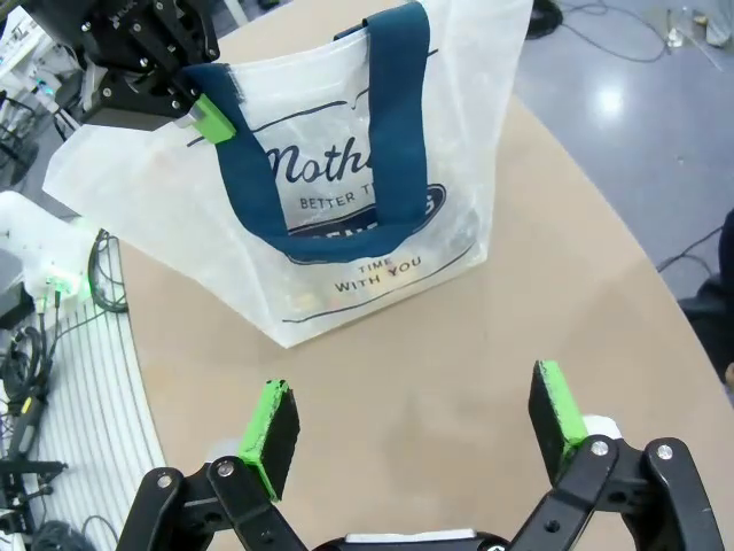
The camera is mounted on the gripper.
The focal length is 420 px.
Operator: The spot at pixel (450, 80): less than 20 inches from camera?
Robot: Yes
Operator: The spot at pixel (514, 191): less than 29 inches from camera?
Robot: Yes
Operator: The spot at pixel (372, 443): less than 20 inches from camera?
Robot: Yes
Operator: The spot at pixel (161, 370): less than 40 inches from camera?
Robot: Yes
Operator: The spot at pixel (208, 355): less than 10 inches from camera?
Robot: No
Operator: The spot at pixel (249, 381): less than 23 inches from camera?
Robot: Yes
